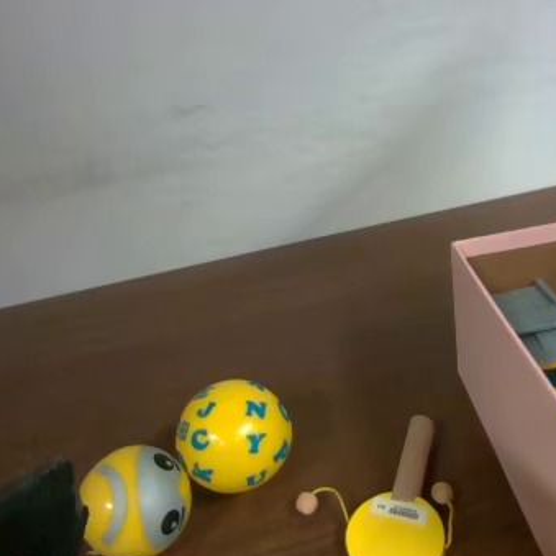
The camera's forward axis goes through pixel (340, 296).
How far is the ball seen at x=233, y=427 from the closed-fingertip point along each camera axis (x forward, y left, z up)? Report x, y, z in inches, measured from the fingertips. Answer: (7.3, 2.2, -1.4)
Along the camera's axes (x forward, y left, z up), how many inches is the wooden handle from the gripper's fingertips in x, in y, and in z? Make each value positive if it lies on that axis's positive side of the fingertips. Answer: (8.6, -1.9, -1.8)
